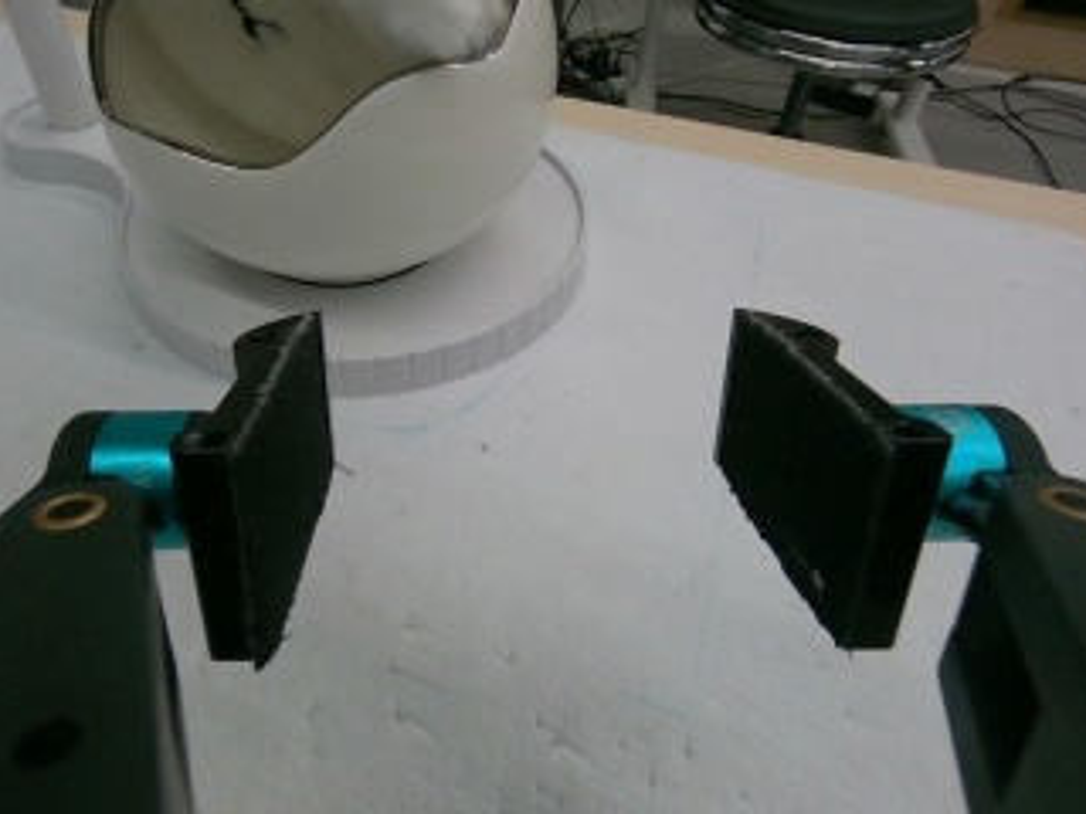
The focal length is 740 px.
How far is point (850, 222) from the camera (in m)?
0.299
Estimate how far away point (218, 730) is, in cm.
15.5
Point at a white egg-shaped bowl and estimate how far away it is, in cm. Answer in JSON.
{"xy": [330, 171], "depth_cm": 18.0}
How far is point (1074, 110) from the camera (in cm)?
186.1
